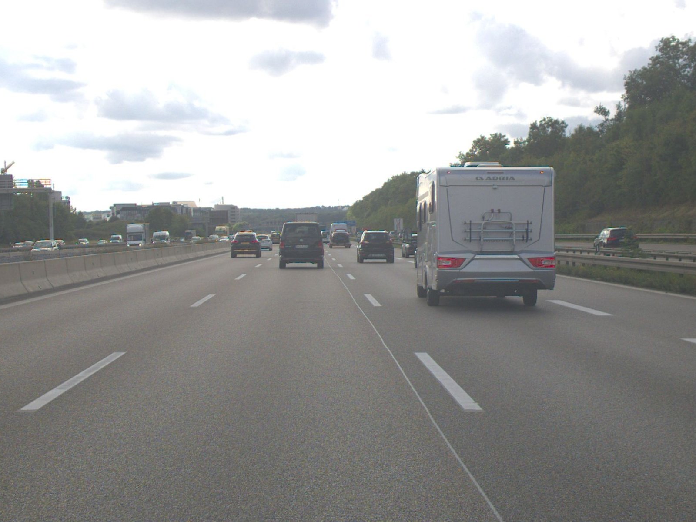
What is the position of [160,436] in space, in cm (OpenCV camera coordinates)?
(-138, 129, 1095)

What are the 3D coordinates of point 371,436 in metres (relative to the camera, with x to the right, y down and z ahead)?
(0.17, 1.29, 11.05)

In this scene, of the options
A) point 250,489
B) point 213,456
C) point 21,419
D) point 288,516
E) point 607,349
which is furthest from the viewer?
point 607,349

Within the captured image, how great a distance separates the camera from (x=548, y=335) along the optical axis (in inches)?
841

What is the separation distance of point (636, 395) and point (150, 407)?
4.44 metres

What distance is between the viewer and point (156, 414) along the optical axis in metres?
12.2

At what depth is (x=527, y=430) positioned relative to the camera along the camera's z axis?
11393 mm

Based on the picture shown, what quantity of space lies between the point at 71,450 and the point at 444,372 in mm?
6408

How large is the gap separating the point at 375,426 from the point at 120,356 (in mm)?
6914

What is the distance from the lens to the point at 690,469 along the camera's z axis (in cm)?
953

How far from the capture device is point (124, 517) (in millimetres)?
7858

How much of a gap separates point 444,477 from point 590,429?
2531 millimetres

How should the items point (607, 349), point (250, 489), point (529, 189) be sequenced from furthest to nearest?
point (529, 189) > point (607, 349) > point (250, 489)

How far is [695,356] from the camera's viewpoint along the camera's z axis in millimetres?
17736

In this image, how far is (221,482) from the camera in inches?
352

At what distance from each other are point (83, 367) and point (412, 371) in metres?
3.58

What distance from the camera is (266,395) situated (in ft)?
44.3

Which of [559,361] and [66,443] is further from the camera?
[559,361]

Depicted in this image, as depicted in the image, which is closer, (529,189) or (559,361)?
(559,361)

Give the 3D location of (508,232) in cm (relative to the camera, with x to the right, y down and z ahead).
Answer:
(292, -51, 2725)

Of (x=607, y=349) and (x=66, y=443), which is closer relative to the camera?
(x=66, y=443)

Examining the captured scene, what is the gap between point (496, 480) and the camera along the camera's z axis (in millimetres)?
9035

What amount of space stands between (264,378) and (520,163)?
13.2 metres
